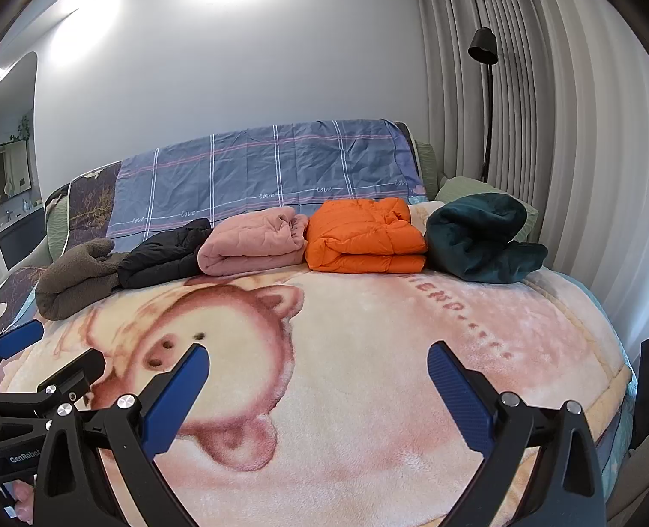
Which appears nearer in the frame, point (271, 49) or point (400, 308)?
point (400, 308)

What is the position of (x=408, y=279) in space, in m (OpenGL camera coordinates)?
(0.146, -0.028, -0.442)

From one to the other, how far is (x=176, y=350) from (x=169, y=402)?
31.6 centimetres

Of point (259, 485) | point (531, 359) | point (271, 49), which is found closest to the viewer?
point (259, 485)

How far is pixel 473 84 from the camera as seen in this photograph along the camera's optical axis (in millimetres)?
960

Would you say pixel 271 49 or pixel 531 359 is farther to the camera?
pixel 271 49

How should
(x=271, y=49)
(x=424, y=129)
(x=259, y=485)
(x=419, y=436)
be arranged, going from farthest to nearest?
1. (x=424, y=129)
2. (x=271, y=49)
3. (x=419, y=436)
4. (x=259, y=485)

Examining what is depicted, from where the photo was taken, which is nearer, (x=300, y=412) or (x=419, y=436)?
(x=419, y=436)

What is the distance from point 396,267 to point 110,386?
1.683 ft

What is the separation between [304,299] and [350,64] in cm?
144.2

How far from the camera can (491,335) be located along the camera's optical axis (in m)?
0.284

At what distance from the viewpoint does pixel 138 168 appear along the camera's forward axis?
103.7cm

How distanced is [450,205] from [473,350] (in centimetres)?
28.0

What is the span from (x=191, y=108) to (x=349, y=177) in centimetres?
93.5

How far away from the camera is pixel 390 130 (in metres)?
1.216

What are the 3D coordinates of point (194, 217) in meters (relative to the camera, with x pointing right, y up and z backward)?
(-0.574, 0.207, -1.054)

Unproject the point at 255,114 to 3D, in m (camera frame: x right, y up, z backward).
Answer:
(-0.361, 0.791, -1.203)

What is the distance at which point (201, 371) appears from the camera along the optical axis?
0.097m

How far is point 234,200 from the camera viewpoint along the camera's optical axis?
108.9 cm

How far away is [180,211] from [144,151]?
0.513m

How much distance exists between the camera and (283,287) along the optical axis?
0.451 m

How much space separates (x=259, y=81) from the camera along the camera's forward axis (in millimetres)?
1139

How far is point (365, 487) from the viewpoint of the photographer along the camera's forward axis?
0.537 ft
